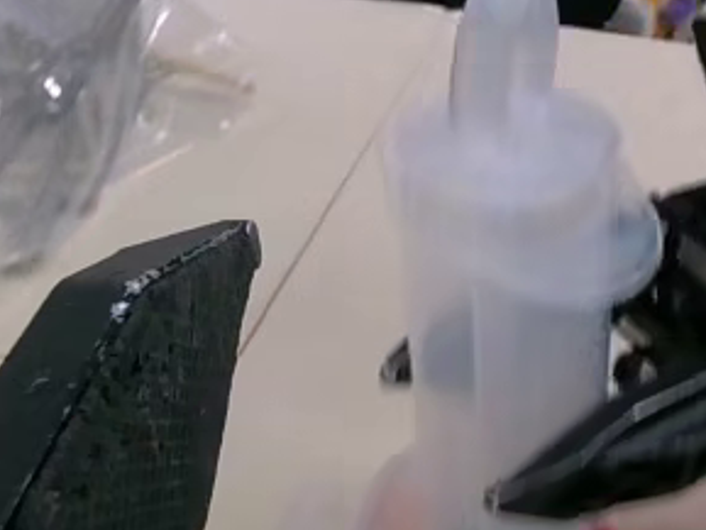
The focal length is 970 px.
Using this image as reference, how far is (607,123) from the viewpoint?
17.4cm

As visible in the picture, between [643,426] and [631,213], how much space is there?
1.60 inches

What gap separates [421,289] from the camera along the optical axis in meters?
0.18

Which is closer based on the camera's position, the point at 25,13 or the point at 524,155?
the point at 524,155

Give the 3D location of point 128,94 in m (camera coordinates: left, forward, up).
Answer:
(0.107, 0.483, 0.084)

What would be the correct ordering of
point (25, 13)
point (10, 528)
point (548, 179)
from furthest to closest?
point (25, 13), point (548, 179), point (10, 528)

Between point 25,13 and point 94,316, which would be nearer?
point 94,316

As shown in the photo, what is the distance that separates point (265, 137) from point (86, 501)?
445 mm

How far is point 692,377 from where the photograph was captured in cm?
18.8

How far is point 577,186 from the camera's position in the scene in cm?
15.9

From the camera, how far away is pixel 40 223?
419mm

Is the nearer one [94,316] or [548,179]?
[94,316]

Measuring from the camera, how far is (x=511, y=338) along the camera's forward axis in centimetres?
17.1

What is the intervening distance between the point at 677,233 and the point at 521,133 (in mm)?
67

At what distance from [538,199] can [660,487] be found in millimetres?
66

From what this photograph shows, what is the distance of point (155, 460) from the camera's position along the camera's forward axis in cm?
8.0

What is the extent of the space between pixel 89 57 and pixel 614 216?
0.35 meters

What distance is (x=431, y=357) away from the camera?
18.3 cm

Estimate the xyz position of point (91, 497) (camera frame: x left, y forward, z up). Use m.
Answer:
(0.017, 0.070, -0.016)

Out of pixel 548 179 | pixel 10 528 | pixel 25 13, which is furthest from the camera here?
pixel 25 13

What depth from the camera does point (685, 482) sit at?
0.18 m

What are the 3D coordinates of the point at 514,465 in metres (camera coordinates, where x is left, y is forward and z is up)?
(-0.032, 0.188, -0.039)
